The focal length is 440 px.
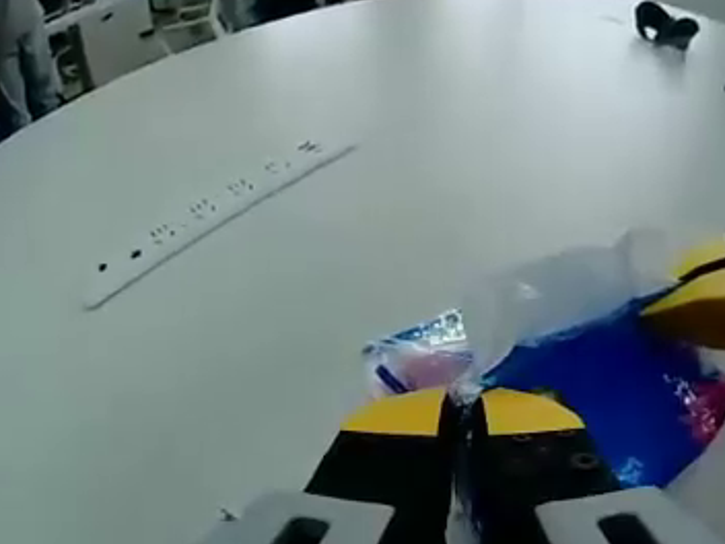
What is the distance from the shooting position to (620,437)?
12.6 cm

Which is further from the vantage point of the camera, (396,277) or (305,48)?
(305,48)

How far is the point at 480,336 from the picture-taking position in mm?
134

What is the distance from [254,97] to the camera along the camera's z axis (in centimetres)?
53.4

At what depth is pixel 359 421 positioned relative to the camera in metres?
0.096

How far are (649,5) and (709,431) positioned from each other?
38.87 inches

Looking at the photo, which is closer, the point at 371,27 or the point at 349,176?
the point at 349,176

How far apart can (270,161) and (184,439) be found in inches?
10.98

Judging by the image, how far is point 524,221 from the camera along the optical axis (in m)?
0.317

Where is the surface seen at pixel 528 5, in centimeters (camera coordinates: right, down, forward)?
(40.2, -67.3, 89.6)

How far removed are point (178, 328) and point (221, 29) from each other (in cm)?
231.4

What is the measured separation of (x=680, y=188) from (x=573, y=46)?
1.503ft

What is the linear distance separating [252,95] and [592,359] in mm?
538

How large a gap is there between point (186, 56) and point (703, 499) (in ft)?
3.115

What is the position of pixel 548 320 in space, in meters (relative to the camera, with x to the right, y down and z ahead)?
(0.063, 0.018, 0.141)

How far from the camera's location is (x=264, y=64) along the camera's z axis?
631mm

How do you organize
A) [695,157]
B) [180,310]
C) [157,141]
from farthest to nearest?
[157,141], [695,157], [180,310]

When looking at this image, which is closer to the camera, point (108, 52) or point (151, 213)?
point (151, 213)

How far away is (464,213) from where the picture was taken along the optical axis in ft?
1.084

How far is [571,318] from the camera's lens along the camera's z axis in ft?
0.467

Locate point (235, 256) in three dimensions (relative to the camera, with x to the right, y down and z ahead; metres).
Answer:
(-0.096, -0.009, 0.320)

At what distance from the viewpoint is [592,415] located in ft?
0.428

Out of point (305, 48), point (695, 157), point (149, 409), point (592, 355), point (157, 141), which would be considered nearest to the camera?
point (592, 355)
